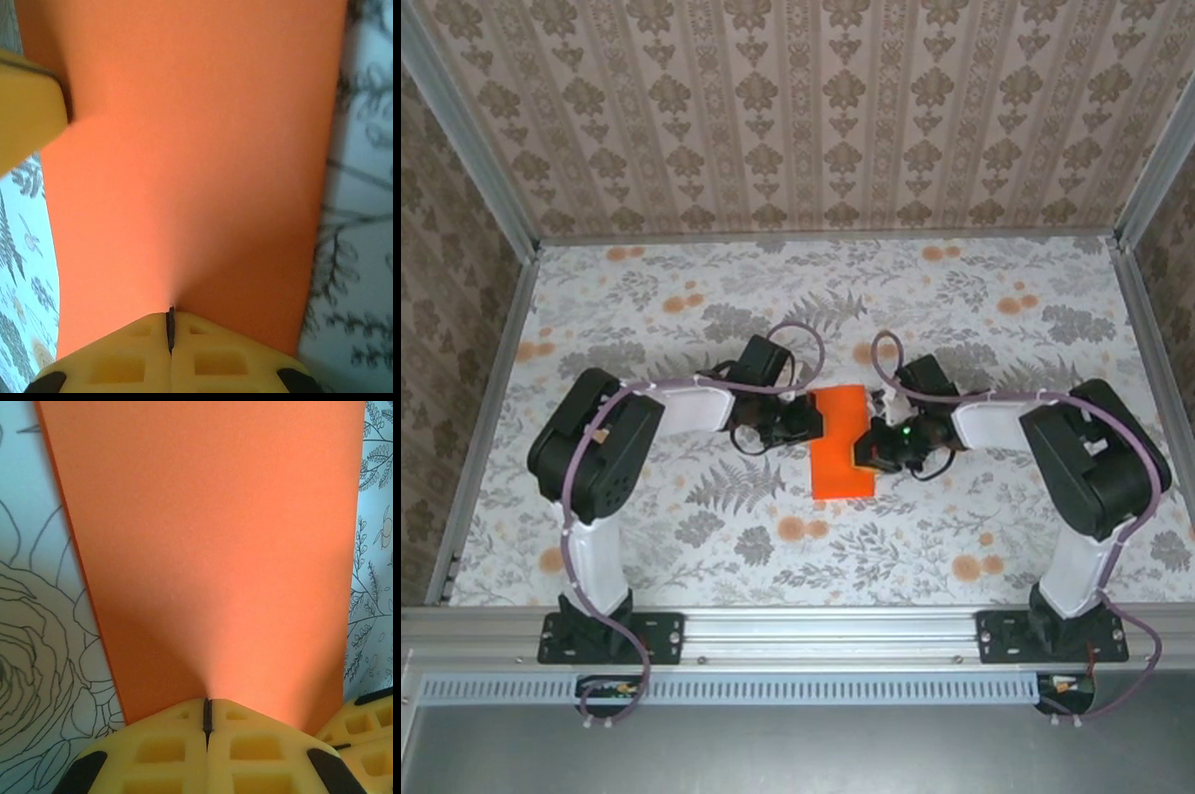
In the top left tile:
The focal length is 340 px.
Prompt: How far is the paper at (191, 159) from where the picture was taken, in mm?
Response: 72mm

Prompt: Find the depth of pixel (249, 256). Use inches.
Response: 2.7in

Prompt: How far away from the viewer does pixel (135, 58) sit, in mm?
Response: 75mm

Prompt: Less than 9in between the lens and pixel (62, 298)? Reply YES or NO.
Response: YES

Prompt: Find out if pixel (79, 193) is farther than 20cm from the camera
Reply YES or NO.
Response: NO

